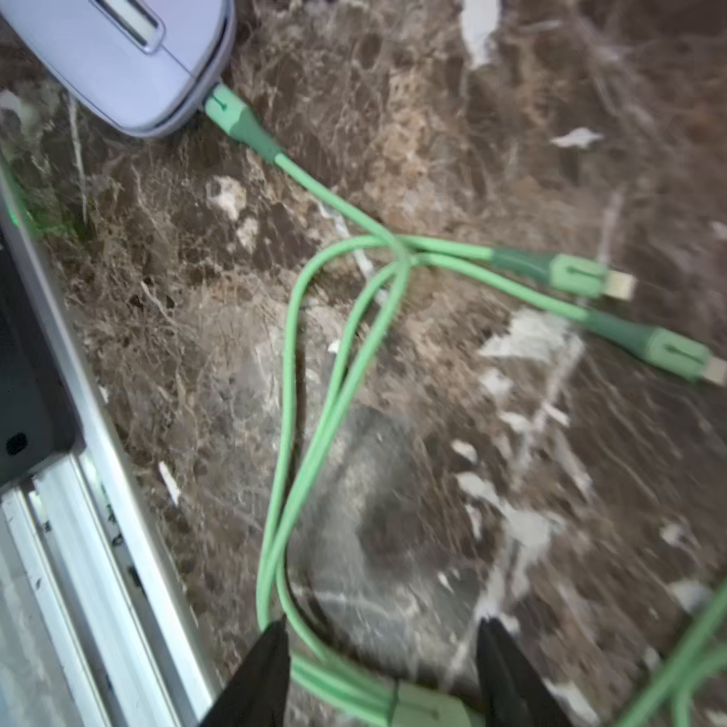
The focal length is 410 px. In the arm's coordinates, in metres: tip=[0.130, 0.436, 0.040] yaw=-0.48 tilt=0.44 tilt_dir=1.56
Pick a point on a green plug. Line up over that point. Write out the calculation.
Green plug: pixel (236, 120)
Where the gripper would land: (405, 526)
Error right in the image ≈ -0.059 m
Error up in the image ≈ 0.124 m
Image right, in the arm's axes = (cos(yaw), sin(yaw)) = (cos(-0.48), sin(-0.48)) = (0.887, -0.462)
Image up, in the arm's axes = (-sin(yaw), cos(yaw)) = (0.462, 0.887)
Move = error right × image right + error up × image up = -0.059 × (0.887, -0.462) + 0.124 × (0.462, 0.887) = (0.005, 0.137) m
New position = tip + move = (0.130, 0.436) + (0.005, 0.137) = (0.135, 0.573) m
Distance to move = √(0.005² + 0.137²) = 0.137 m
Lined up before the move (within 0.02 m)? 0.137 ≥ 0.02, so no
